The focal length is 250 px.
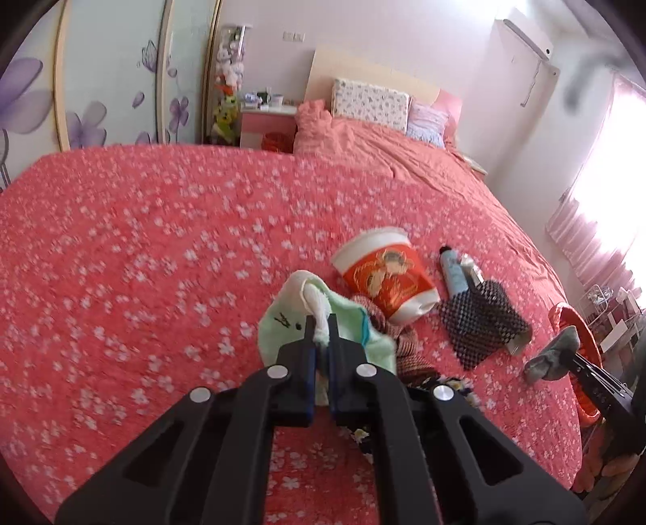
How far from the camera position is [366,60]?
1.508 meters

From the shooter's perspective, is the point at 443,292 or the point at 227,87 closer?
the point at 443,292

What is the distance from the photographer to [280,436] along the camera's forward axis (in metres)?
0.133

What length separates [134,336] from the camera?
0.148 metres

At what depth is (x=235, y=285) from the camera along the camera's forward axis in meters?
0.206

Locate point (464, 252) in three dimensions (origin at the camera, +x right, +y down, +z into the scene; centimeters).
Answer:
(22.0, -1.8, 33.5)

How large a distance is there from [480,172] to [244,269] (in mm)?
2622

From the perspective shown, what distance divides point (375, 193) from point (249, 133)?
66.49 inches

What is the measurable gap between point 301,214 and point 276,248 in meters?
0.069

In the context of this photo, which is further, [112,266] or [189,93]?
[189,93]

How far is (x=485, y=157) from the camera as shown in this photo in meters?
2.254

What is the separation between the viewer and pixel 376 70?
1.565 metres

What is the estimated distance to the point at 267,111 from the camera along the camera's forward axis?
5.080ft

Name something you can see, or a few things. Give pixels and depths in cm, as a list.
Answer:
- bedspread [141,242]: 20.9 cm
- blue tube [454,271]: 26.2 cm
- mint-green sock [282,319]: 13.8 cm

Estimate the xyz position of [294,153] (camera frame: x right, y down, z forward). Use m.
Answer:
(-0.136, -0.568, 1.186)

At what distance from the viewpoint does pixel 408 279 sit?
207 millimetres

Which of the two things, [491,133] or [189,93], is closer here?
[189,93]

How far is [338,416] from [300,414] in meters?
0.011
